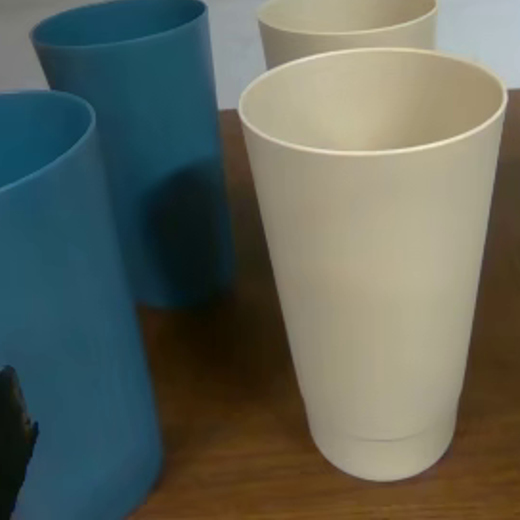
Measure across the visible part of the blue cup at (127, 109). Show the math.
Actual size ≈ 17.8 cm
Edge pixels: (116, 1), (149, 304)
Apparent size = √((149 - 116)² + (304 - 1)²) = 305 px
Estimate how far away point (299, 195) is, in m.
0.189
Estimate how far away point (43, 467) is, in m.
0.223
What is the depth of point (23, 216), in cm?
17.6
